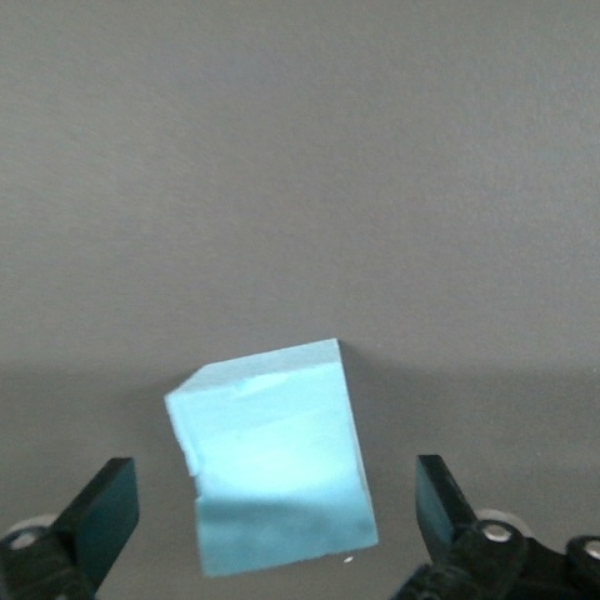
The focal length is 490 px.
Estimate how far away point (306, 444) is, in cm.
15.9
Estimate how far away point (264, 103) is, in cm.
21.2
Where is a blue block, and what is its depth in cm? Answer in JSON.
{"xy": [261, 421], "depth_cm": 15.9}
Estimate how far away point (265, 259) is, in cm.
21.6
